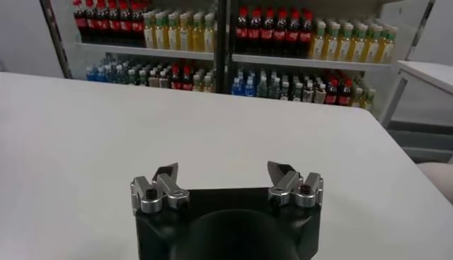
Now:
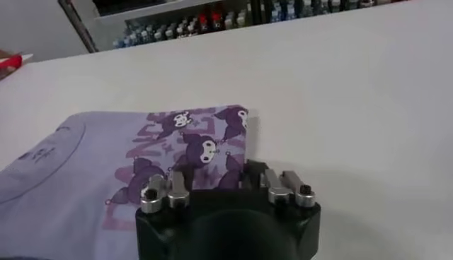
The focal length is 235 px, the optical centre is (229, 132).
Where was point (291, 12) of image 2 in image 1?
[250, 82]
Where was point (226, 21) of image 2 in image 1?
[195, 76]
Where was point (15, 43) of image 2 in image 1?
out of view
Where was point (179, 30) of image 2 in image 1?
[152, 73]
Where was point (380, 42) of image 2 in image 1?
[273, 127]
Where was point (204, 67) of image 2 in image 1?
[145, 115]
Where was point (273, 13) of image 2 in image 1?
[235, 79]
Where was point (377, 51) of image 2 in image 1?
[268, 132]
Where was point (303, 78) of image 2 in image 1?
[210, 140]
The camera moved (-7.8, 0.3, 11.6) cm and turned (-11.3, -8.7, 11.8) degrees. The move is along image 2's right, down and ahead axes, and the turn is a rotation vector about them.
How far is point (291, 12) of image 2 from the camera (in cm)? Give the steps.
In image 1: (250, 82)
Lens distortion: small
Corrected for the turn = (250, 82) rotated by (11.3, 8.7, -11.8) degrees = (272, 22)
Parallax in x = 272 - 291 = -19 px
Pixels from centre = 272 - 229 = 43 px
Depth = (focal length * move right - pixels from centre * move ahead) / parallax = (235 * (-7.8) - 43 * 11.6) / (-19) = (-1833 - 498.8) / (-19) = -2331.8 / (-19) = 122.7 cm
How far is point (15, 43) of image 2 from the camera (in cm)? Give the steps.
In image 1: out of view, so can't triangulate
Depth by eye ≈ 223.3 cm
